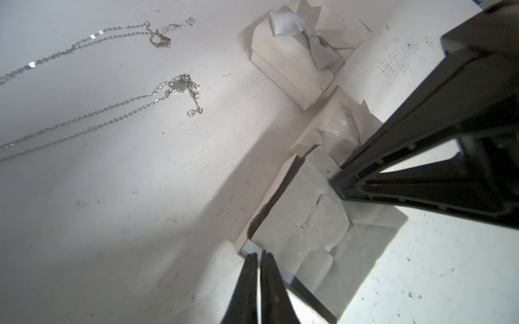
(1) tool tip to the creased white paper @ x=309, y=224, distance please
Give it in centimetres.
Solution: roughly 3 cm
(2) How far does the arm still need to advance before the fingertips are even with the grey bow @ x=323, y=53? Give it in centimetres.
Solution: roughly 10 cm
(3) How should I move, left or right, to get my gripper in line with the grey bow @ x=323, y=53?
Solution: right
